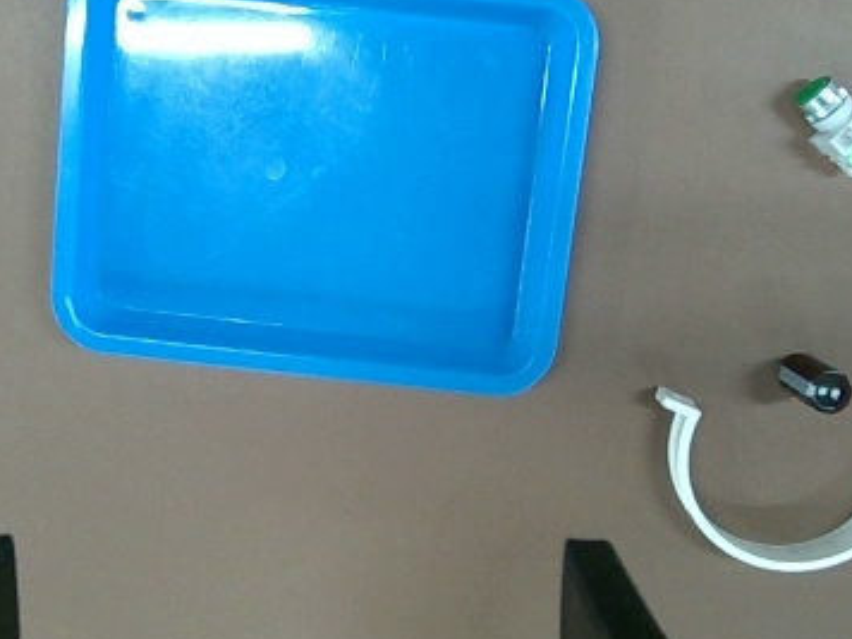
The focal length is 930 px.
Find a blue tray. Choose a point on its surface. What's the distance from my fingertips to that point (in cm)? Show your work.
Where the fingertips would meet: pixel (289, 593), depth ≈ 16.4 cm
Blue tray: pixel (321, 161), depth ≈ 61.5 cm
Ahead = object depth - fingertip depth = 61.5 - 16.4 = 45.1 cm
Right of the fingertips ≈ -0.7 cm
Down from the fingertips ≈ -11.6 cm
Total distance = sqrt(ahead^2 + right^2 + down^2) = sqrt(45.1^2 + (-0.7)^2 + (-11.6)^2) = 46.6 cm
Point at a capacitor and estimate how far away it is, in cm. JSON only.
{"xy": [814, 381], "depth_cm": 58.7}
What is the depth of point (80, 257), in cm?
61.0
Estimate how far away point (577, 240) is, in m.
0.619
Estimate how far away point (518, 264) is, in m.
0.621
